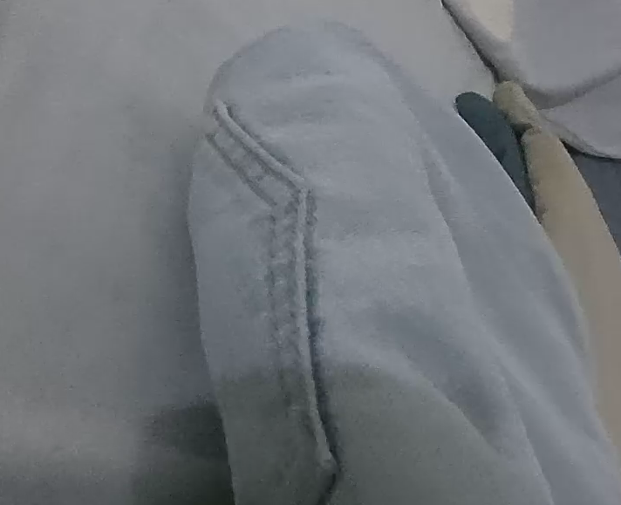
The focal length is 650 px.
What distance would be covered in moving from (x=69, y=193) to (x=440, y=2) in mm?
475

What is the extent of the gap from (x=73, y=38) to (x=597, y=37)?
0.71 meters

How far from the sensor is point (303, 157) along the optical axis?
0.14m

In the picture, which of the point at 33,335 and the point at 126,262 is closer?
the point at 33,335

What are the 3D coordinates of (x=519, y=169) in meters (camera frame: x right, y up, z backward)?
(0.142, 0.060, -0.433)

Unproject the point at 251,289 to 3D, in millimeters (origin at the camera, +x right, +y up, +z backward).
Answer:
(-11, -7, -125)

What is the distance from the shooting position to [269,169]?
0.446ft

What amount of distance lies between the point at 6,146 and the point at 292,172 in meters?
0.08

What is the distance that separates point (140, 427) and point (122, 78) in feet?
0.36

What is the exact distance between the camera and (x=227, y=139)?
0.477 feet

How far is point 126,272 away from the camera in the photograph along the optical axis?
0.18 meters

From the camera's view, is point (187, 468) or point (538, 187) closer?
point (187, 468)

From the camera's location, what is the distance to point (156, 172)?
205 mm

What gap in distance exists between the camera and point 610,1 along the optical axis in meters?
0.71

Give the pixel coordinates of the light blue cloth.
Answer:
(387, 318)

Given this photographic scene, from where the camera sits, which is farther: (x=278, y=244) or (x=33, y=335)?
(x=33, y=335)

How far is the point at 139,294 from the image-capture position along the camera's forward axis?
183mm

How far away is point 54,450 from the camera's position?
141 mm
